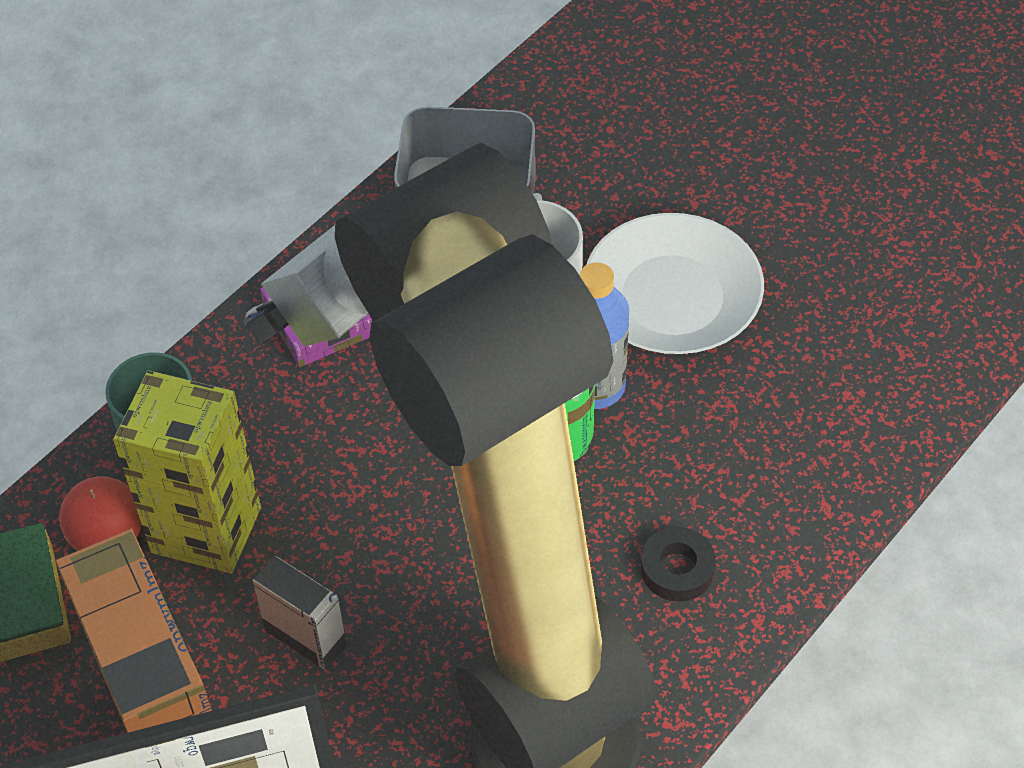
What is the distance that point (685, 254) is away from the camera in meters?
1.90

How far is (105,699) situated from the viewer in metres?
1.64

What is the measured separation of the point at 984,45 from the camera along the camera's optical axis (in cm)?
206.8

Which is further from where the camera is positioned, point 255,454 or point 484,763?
point 255,454

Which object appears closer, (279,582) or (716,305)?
(279,582)

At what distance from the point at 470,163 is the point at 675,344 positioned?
0.52 m

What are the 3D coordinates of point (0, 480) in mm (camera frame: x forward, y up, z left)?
(2644, -132, 700)

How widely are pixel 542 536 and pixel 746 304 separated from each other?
0.60 m

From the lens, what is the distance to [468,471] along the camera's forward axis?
4.187 feet

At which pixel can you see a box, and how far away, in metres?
(300, 612), 1.584 metres

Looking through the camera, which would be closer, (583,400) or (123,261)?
(583,400)

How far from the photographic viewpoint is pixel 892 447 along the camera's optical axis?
5.814 ft

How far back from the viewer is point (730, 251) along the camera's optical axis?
1888mm

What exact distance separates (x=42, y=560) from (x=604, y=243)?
61.4 centimetres

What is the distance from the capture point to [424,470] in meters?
1.77

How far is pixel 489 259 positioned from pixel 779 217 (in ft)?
2.51

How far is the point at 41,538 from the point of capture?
5.537 ft

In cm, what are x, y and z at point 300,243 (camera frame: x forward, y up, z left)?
(192.5, 14.0, 21.1)
